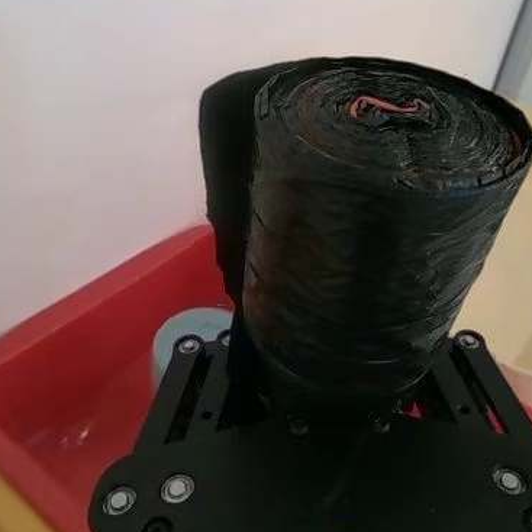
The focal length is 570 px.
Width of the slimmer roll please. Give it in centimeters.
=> 4.2 cm
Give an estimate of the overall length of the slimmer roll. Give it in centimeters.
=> 6.7 cm
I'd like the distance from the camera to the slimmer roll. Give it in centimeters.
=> 8.5 cm
